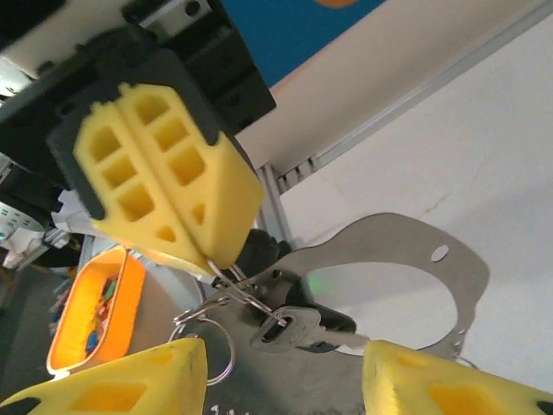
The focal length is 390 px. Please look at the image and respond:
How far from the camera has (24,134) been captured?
0.479ft

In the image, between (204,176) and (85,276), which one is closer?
(204,176)

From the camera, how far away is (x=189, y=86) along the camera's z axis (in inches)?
4.96

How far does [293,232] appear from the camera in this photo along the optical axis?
64.3 cm

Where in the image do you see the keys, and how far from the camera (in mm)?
(286, 330), 145 mm

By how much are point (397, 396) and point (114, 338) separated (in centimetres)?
71.8

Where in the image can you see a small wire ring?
[209, 341]

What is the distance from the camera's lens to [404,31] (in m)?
0.674

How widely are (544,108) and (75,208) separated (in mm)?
589

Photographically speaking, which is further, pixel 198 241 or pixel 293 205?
pixel 293 205

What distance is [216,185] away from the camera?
4.67 inches

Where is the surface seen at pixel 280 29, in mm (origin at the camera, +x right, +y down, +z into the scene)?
(6, -281, 626)

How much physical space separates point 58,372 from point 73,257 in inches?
27.39

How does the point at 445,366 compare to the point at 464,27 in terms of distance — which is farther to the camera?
the point at 464,27

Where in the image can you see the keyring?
(231, 353)

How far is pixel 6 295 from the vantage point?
3.309m

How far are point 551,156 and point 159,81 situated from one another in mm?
501

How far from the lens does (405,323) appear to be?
453mm

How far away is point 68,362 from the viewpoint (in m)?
0.743

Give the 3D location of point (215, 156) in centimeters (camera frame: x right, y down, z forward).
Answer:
(-1.9, -1.5, 12.0)

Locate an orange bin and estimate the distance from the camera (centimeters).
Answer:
[91, 316], 82.0 centimeters
